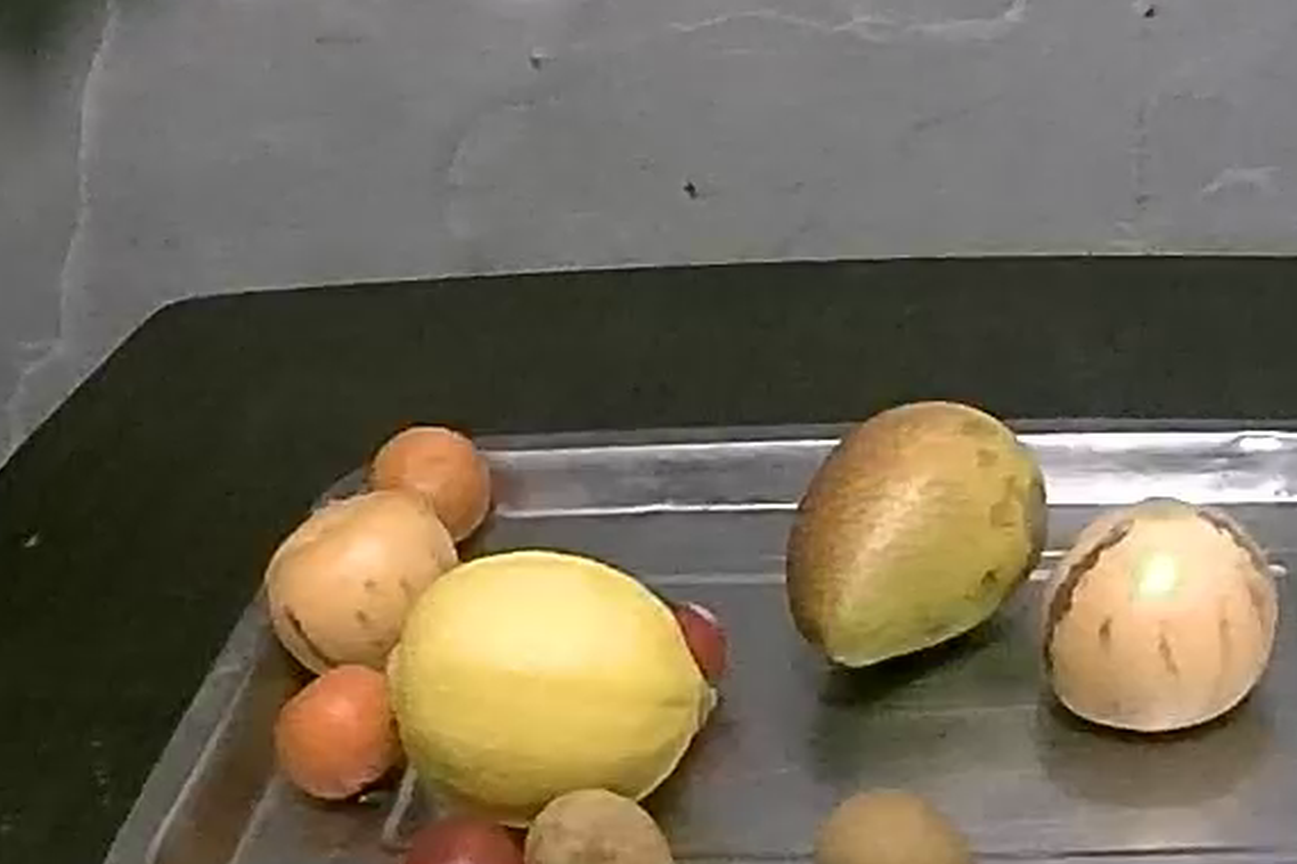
Is this statement false or true: the yellow lemon is not to the right of the brown-green pear?
=> True.
If I tell a helper to swap the yellow lemon with the brown-green pear, in which direction would they carry the yellow lemon across the image, left or right?
=> Right.
Compared with the yellow lemon, does the brown-green pear have more room between it and the photo's bottom edge?
=> Yes.
